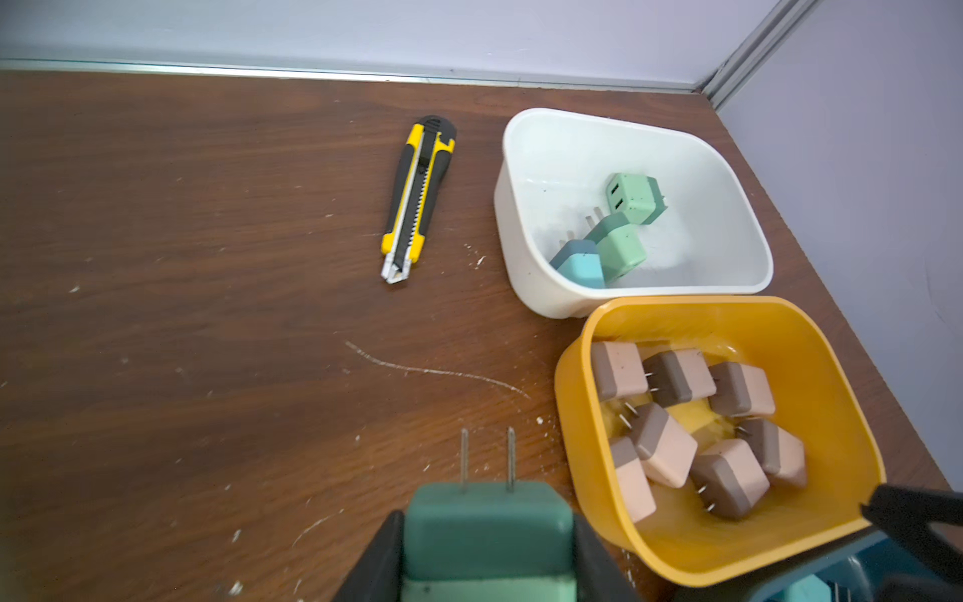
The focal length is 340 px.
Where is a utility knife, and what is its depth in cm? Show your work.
Position in the image: (419, 197)
Endpoints: (393, 193), (434, 206)
Span in the image = √((434 − 393)² + (206 − 193)²) = 43 px
Actual span ≈ 3.5 cm
Depth = focal length × actual span / span in the image = 340 × 3.5 / 43 = 27.7 cm
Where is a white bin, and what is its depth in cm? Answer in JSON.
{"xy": [507, 156], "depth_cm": 25.2}
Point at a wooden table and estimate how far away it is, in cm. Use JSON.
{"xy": [207, 313], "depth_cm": 22.0}
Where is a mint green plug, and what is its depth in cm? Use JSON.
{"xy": [487, 541], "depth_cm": 7.3}
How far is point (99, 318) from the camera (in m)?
0.203
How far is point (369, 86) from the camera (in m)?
0.331
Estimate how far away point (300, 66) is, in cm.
32.0
